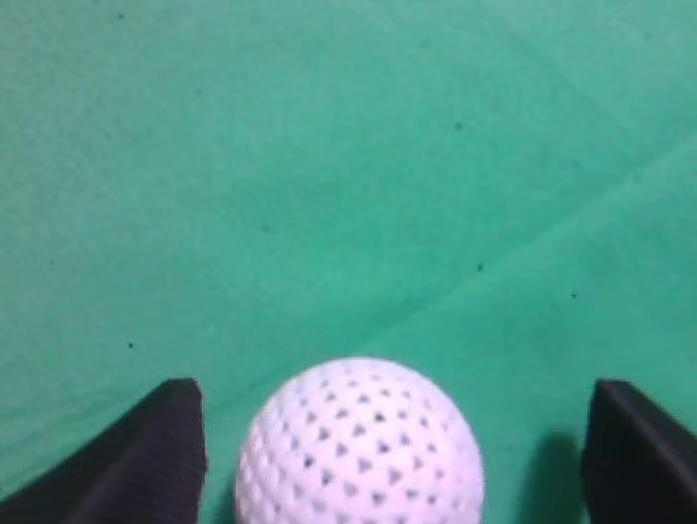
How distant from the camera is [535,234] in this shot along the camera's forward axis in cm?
13.9

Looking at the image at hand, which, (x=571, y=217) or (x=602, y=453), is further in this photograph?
(x=571, y=217)

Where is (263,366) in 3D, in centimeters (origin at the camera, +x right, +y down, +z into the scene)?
(-1.7, 2.1, 14.0)

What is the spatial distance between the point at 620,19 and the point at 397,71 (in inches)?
1.84

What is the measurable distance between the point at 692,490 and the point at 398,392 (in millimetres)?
42

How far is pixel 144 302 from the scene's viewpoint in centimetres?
14.1

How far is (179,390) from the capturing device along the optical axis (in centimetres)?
11.0

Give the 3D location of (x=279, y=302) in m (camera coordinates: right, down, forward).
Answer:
(-0.014, 0.008, 0.141)

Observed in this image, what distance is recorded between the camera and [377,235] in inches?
5.52

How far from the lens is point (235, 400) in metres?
0.141

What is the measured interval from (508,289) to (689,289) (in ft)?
0.119

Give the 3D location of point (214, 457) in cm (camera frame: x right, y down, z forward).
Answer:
(-2.6, 3.8, 14.0)

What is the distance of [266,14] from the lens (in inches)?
5.57

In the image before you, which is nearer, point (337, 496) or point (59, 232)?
point (337, 496)

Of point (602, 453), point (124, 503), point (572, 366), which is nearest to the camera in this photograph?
point (124, 503)

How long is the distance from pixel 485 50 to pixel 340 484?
0.293 feet

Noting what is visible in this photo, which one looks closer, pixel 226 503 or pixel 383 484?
pixel 383 484

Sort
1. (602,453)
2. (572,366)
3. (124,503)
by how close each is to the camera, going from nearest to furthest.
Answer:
(124,503) < (602,453) < (572,366)

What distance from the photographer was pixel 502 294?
13.9 centimetres

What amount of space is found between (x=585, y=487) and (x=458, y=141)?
0.069 metres

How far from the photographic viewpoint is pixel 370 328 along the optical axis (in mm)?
140

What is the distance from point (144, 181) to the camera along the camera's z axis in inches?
5.58

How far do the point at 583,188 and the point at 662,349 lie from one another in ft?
0.117
